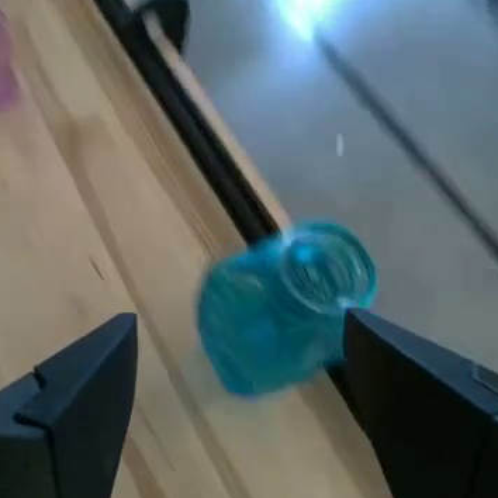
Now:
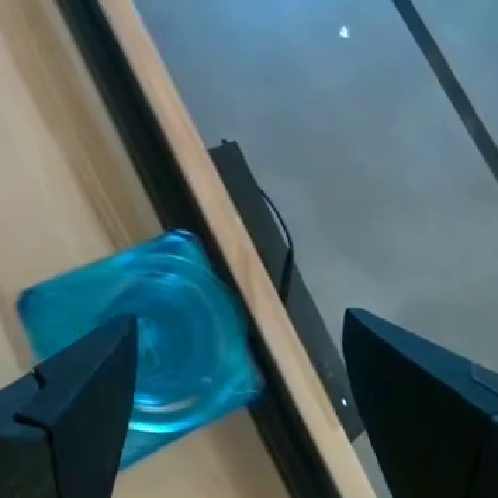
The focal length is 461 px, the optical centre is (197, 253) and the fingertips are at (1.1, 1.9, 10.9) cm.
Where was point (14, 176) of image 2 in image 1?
[145, 224]
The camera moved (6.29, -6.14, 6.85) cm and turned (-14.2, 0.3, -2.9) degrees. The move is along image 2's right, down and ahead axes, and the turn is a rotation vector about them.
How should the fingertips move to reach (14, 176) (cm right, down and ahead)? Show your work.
In image 1: (145, 224)
Lens distortion: small
With the camera's turn undone = (145, 224) rotated by (14.2, -0.3, 2.9) degrees = (145, 102)
Parallax in x = 145 − 14 = 131 px
Pixels from centre = 145 − 197 = -52 px
Depth = (focal length × move right − pixels from centre × move ahead) ÷ parallax = (461 × 6.29 − (-52) × 6.85) ÷ 131 = (2899.69 − (-356.2)) ÷ 131 = 3255.89 ÷ 131 = 24.9 cm
Right of the camera = (x − centre x) × depth ÷ focal length = (14 − 197) × 24.9 ÷ 461 = -9.9 cm
Down from the camera = (y − centre y) × depth ÷ focal length = (176 − 253) × 24.9 ÷ 461 = -4.2 cm
Offset = (right, down, depth) − fingertips = (-9.9, -4.2, 24.9) − (1.1, 1.9, 10.9) = (-11.0, -6.1, 14.0) cm
Is that point where the fingertips would close? no
